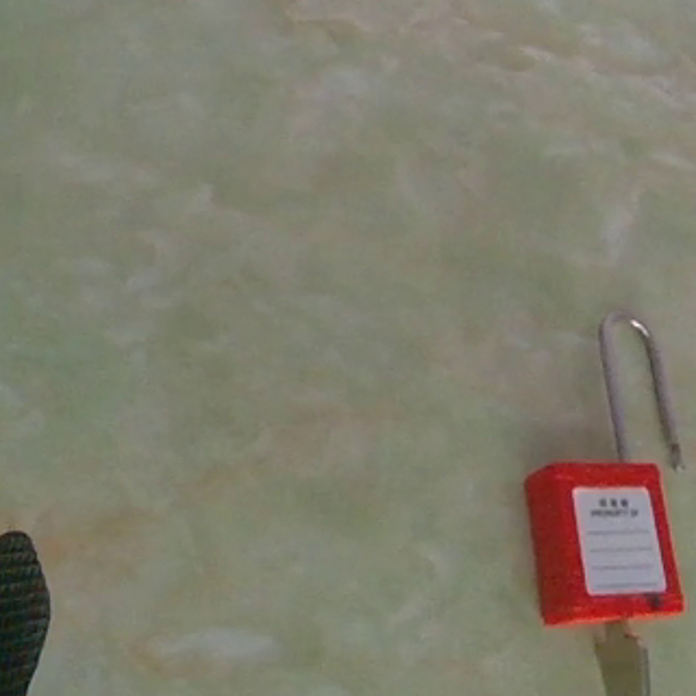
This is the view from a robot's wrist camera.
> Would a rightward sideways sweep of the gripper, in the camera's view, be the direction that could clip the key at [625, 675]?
Yes.
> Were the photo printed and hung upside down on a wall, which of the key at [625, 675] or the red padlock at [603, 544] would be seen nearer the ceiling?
The key.
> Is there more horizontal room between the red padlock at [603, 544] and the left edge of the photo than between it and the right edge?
Yes.
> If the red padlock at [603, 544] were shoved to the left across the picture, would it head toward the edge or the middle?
The middle.
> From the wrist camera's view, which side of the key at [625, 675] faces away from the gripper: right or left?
Right.
